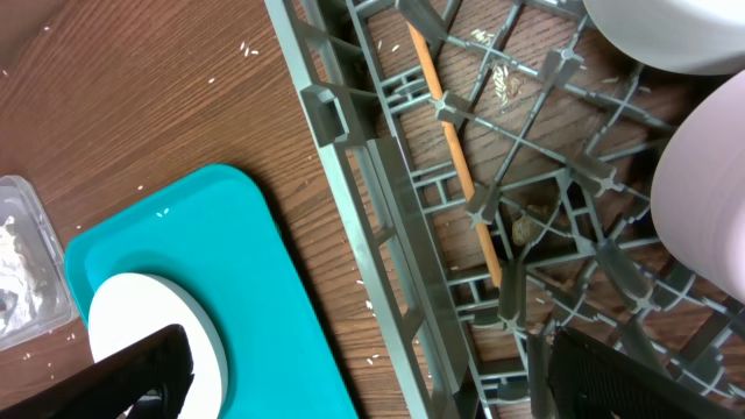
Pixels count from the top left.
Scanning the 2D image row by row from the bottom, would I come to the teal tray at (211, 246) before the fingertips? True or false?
False.
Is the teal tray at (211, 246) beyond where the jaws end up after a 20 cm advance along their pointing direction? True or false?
True.
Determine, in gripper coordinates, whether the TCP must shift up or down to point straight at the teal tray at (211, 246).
Down.
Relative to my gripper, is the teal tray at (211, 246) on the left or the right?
left
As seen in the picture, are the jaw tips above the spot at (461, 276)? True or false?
False.
